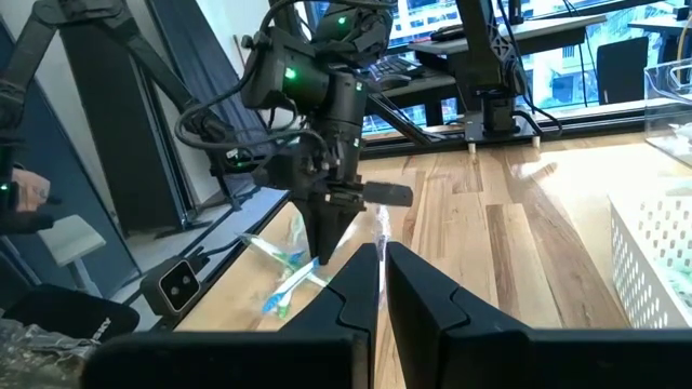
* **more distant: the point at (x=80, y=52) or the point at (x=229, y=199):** the point at (x=229, y=199)
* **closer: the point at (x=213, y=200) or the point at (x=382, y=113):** the point at (x=382, y=113)
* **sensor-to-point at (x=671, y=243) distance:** 0.3 metres
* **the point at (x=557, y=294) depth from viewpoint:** 0.3 metres
